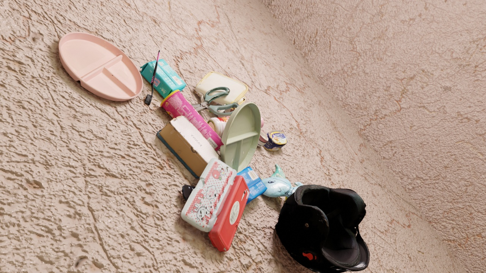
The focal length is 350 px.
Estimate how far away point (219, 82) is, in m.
1.18
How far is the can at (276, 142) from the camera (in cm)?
139.6
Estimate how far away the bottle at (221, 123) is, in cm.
114.0
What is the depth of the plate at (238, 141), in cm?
105.5
